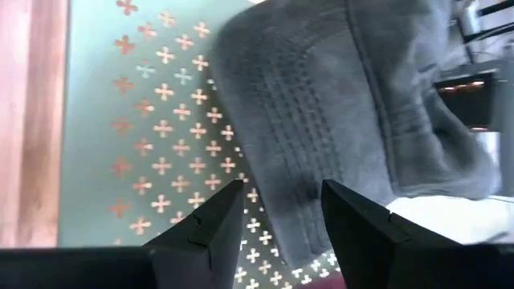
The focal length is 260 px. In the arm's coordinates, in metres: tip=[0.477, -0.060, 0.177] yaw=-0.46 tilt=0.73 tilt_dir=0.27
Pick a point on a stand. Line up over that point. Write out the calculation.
Stand: pixel (112, 120)
Going straight down, the gripper lands at: (270, 186)
Error right in the image ≈ -0.064 m
Error up in the image ≈ 0.025 m
Image right, in the arm's axes = (cos(yaw), sin(yaw)) = (cos(-0.46), sin(-0.46)) = (0.896, -0.444)
Image up, in the arm's axes = (-sin(yaw), cos(yaw)) = (0.444, 0.896)
Move = error right * image right + error up * image up = -0.064 * (0.896, -0.444) + 0.025 * (0.444, 0.896) = (-0.046, 0.051) m
Goal = tip + move = (0.477, -0.060) + (-0.046, 0.051) = (0.431, -0.009) m
Distance to move = sqrt((-0.046)^2 + 0.051^2) = 0.069 m
Lined up already (within 0.02 m)? 0.069 >= 0.02, so no
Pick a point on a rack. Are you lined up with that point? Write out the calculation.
Rack: pixel (120, 144)
Going straight down, the gripper lands at: (270, 186)
Error right in the image ≈ -0.061 m
Error up in the image ≈ 0.017 m
Image right, in the arm's axes = (cos(yaw), sin(yaw)) = (cos(-0.46), sin(-0.46)) = (0.896, -0.444)
Image up, in the arm's axes = (-sin(yaw), cos(yaw)) = (0.444, 0.896)
Move = error right * image right + error up * image up = -0.061 * (0.896, -0.444) + 0.017 * (0.444, 0.896) = (-0.047, 0.042) m
Goal = tip + move = (0.477, -0.060) + (-0.047, 0.042) = (0.430, -0.018) m
Distance to move = sqrt((-0.047)^2 + 0.042^2) = 0.063 m
Lined up (within 0.02 m)? 0.063 >= 0.02, so no
